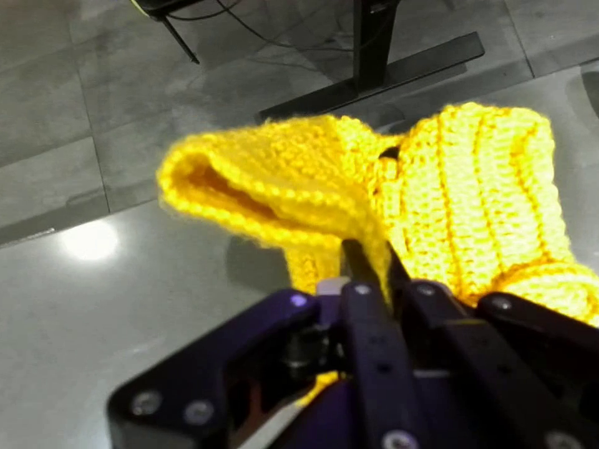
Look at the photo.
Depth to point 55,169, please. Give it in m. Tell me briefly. In camera coordinates, point 55,169 has a depth of 1.390 meters.
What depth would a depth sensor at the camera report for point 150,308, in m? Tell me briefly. The estimated depth of point 150,308 from the camera is 0.323 meters.
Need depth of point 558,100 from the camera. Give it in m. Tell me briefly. The distance from the camera to point 558,100 is 0.302 meters.
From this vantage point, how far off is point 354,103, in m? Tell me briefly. The camera is separated from point 354,103 by 1.281 meters.
